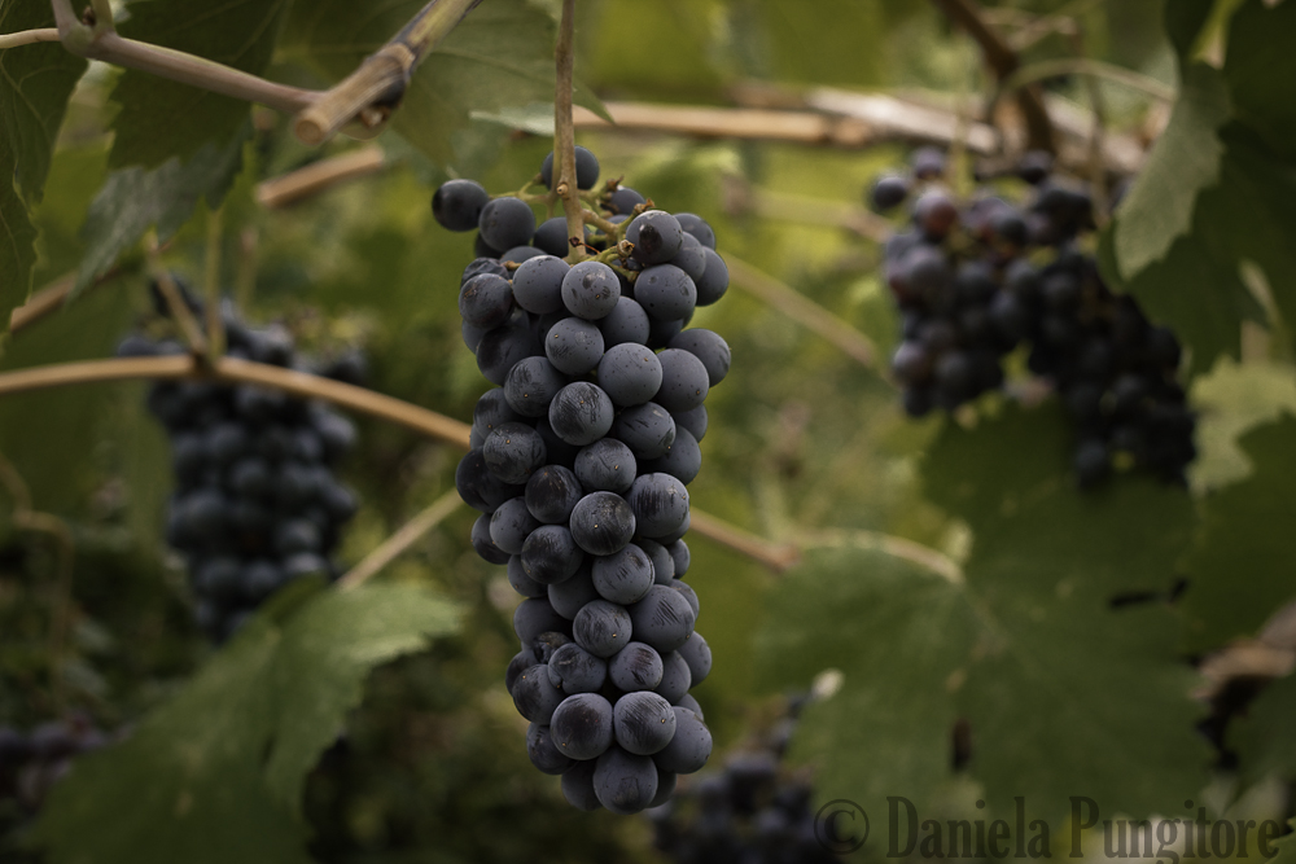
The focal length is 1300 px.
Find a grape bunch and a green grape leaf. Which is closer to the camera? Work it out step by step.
Grape bunch: at (594, 474), depth ≈ 30.5 cm
Green grape leaf: at (1006, 637), depth ≈ 49.5 cm
Compare the depths: 30.5 < 49.5
Answer: grape bunch
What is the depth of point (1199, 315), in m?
0.43
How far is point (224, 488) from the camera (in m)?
0.52
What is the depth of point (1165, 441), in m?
0.48
